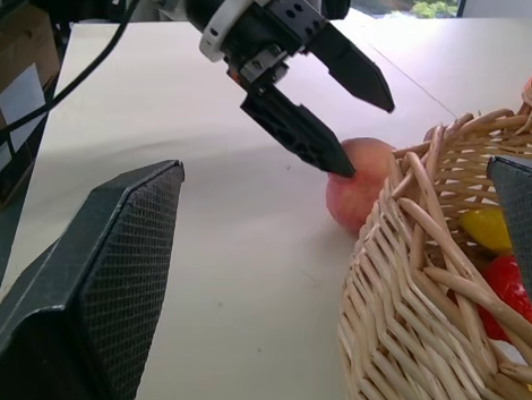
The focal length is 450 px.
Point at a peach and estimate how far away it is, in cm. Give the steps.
Position in the image: (352, 196)
Edges: (336, 221), (374, 138)
Size in the image = √((374 - 336)² + (221 - 138)²) = 91 px
Physical size ≈ 5.8 cm
Depth = focal length × physical size / size in the image = 450 × 5.8 / 91 = 28.7 cm
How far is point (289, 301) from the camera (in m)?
0.247
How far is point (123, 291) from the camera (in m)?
0.067
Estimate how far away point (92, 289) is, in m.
0.059
